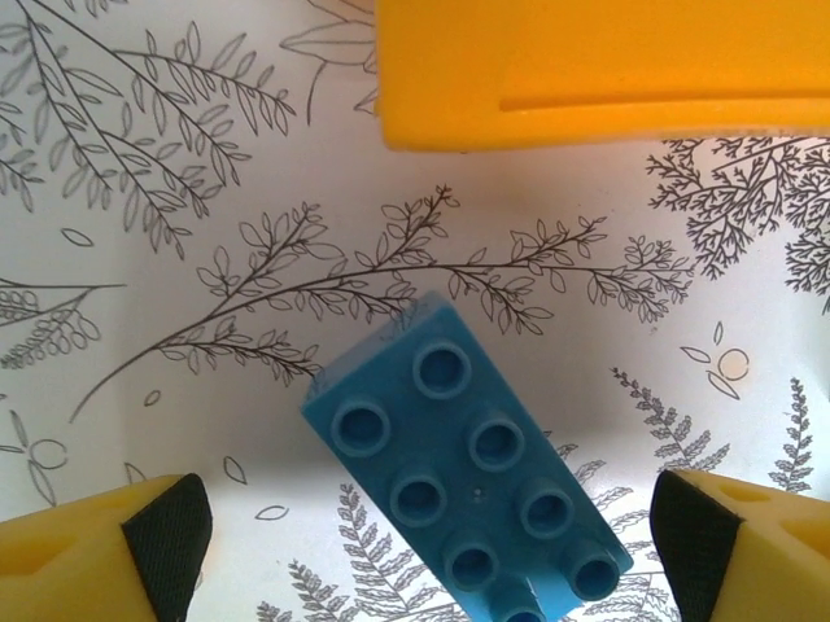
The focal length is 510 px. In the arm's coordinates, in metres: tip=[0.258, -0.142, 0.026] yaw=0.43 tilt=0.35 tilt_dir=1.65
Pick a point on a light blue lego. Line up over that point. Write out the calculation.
Light blue lego: pixel (467, 468)
Spot straight below the gripper: (429, 496)
Error right in the picture ≈ 0.006 m
Error up in the picture ≈ 0.007 m
Picture right, in the arm's axes = (cos(yaw), sin(yaw)) = (cos(0.43), sin(0.43)) = (0.909, 0.417)
Picture up, in the arm's axes = (-sin(yaw), cos(yaw)) = (-0.417, 0.909)
Move = error right · picture right + error up · picture up = 0.006 · (0.909, 0.417) + 0.007 · (-0.417, 0.909) = (0.003, 0.009) m
New position = tip + move = (0.258, -0.142) + (0.003, 0.009) = (0.261, -0.133) m
Distance to move = √(0.003² + 0.009²) = 0.009 m
Lined up before moving (within 0.02 m)? 0.009 < 0.02, so yes
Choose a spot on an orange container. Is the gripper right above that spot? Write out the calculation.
Orange container: pixel (597, 66)
Spot straight below the gripper: (429, 496)
Error right in the picture ≈ 0.021 m
Error up in the picture ≈ 0.069 m
Picture right, in the arm's axes = (cos(yaw), sin(yaw)) = (cos(0.43), sin(0.43)) = (0.909, 0.417)
Picture up, in the arm's axes = (-sin(yaw), cos(yaw)) = (-0.417, 0.909)
Move = error right · picture right + error up · picture up = 0.021 · (0.909, 0.417) + 0.069 · (-0.417, 0.909) = (-0.010, 0.071) m
New position = tip + move = (0.258, -0.142) + (-0.010, 0.071) = (0.248, -0.071) m
Distance to move = √((-0.010)² + 0.071²) = 0.072 m
Lined up (within 0.02 m)? 0.072 ≥ 0.02, so no
